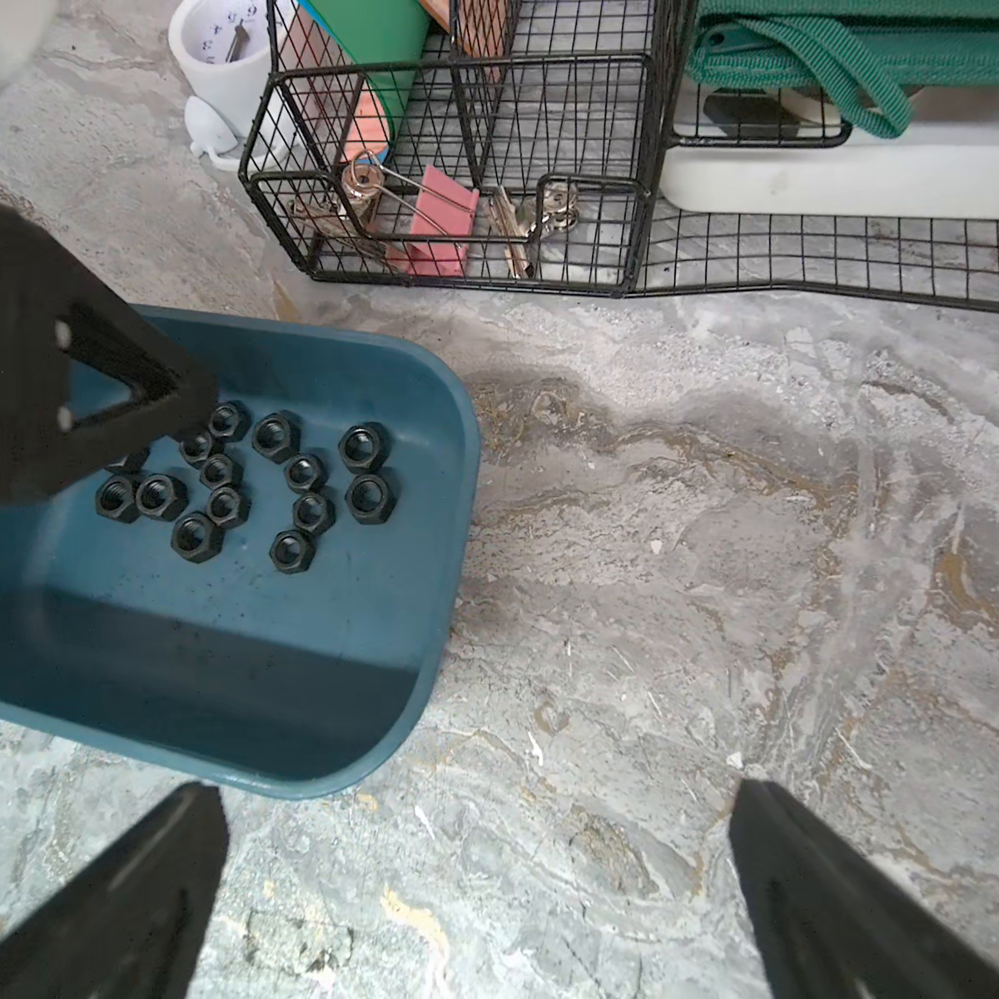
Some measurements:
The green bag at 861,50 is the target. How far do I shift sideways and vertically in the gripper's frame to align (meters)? The gripper should go 0.126 m to the right and 0.129 m up.
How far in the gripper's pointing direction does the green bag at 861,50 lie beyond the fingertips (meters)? 0.170 m ahead.
